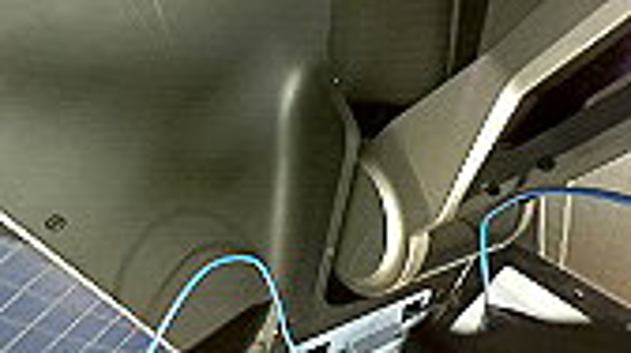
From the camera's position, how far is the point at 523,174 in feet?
0.597

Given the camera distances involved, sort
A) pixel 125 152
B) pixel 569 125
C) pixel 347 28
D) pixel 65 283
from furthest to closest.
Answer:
pixel 65 283 → pixel 347 28 → pixel 125 152 → pixel 569 125

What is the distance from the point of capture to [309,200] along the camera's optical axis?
262mm

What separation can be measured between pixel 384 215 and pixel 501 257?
917 mm

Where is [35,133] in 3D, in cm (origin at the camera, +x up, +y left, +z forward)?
(2.8, 14.4, 17.5)

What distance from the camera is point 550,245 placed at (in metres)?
1.773

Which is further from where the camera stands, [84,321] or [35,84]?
[84,321]

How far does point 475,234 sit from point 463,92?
5.16 inches

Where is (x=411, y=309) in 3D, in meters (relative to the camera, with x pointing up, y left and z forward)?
(-0.164, -0.133, 0.444)

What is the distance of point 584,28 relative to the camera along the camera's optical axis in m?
0.153

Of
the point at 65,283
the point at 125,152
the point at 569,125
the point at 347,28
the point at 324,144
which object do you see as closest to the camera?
the point at 569,125

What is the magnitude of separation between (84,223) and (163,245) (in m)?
0.049

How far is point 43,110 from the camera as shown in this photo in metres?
0.174

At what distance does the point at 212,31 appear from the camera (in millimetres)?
206

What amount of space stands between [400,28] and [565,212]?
63.92 inches

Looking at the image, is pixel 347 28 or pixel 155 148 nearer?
pixel 155 148

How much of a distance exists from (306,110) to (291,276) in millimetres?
143

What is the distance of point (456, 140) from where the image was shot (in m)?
0.198

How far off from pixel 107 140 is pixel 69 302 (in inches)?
19.48

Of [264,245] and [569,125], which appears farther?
[264,245]

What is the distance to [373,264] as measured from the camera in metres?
0.248

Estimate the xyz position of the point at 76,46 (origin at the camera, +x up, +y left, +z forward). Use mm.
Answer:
(72, 121, 173)

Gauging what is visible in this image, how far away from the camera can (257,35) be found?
0.221m
